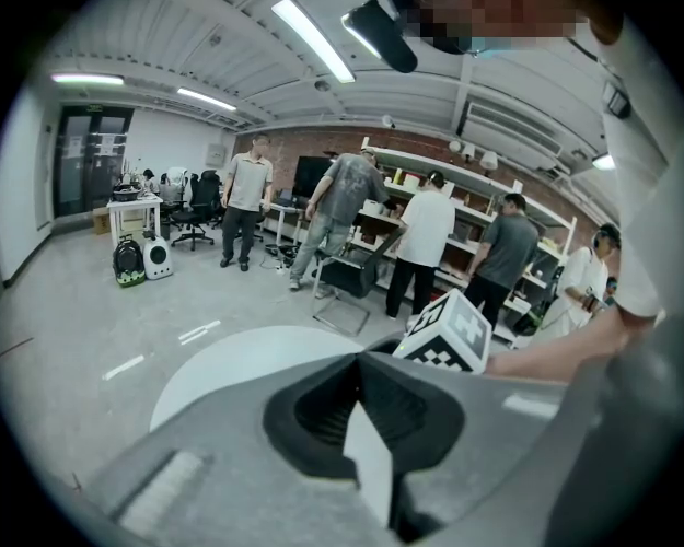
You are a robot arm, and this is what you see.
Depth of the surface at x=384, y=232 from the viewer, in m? About 2.311 m from the camera.
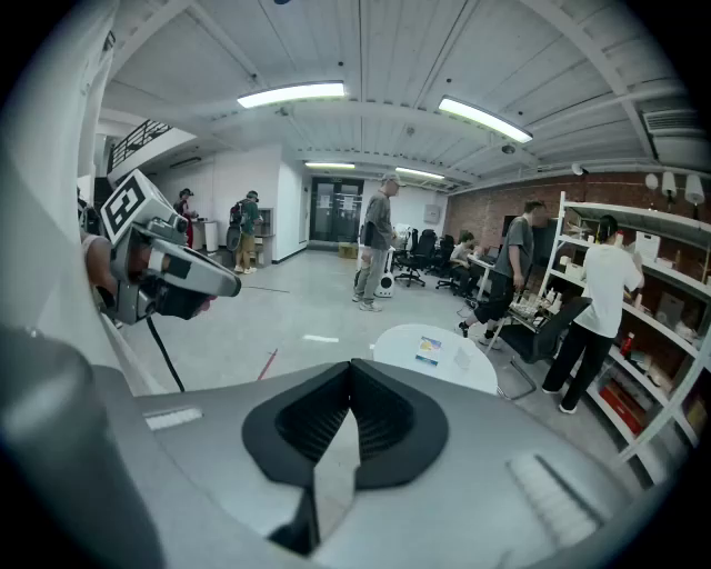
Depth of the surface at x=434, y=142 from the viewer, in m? About 2.331 m from the camera.
